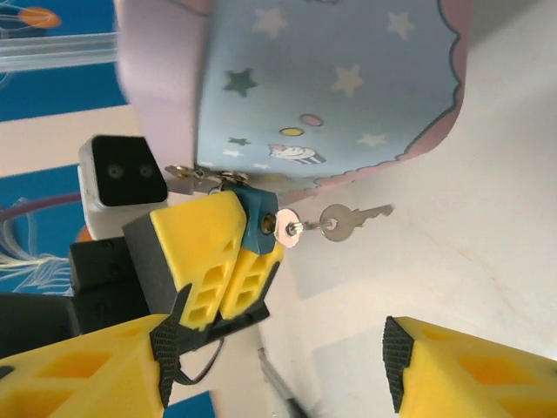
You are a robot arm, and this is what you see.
[request] Depth of the spot at pixel (434, 198) from the viewer? Reply in plain English.
[reply] Seen from the camera, the spot at pixel (434, 198) lies at a depth of 165 millimetres.
[request] The spot at pixel (445, 161) vs the spot at pixel (47, 111): is the first one nearer the camera?
[reply] yes
[request] Say how far the spot at pixel (204, 129) is from the spot at pixel (193, 258). Reply in plain English.
[reply] The 3D distance between the spot at pixel (204, 129) and the spot at pixel (193, 258) comes to 56 millimetres.
[request] Which of the spot at pixel (53, 129) and the spot at pixel (24, 347) is the camera farther from? Reply in plain English.
[reply] Between the spot at pixel (53, 129) and the spot at pixel (24, 347), the greater distance from the camera belongs to the spot at pixel (53, 129).
[request] How far do you reckon the spot at pixel (24, 347) is from the spot at pixel (445, 161)? Reply in plain English.
[reply] The estimated distance from the spot at pixel (445, 161) to the spot at pixel (24, 347) is 242 millimetres.
[request] How far is the spot at pixel (193, 258) beyond the spot at pixel (204, 129) as seen from the camera? Reply in plain English.
[reply] The depth of the spot at pixel (193, 258) exceeds that of the spot at pixel (204, 129) by 37 millimetres.
